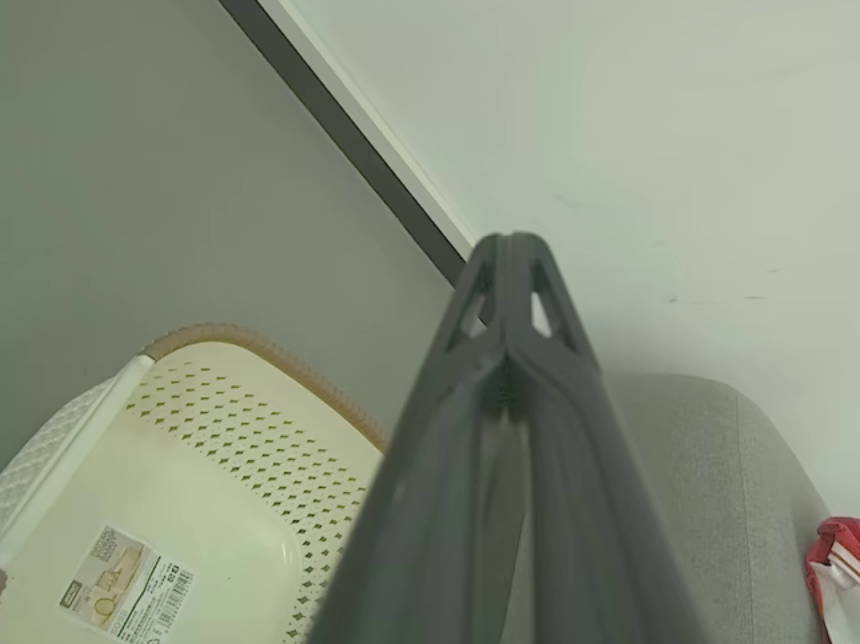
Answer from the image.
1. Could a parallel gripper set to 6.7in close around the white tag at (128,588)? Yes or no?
Yes.
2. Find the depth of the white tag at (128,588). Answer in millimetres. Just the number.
443
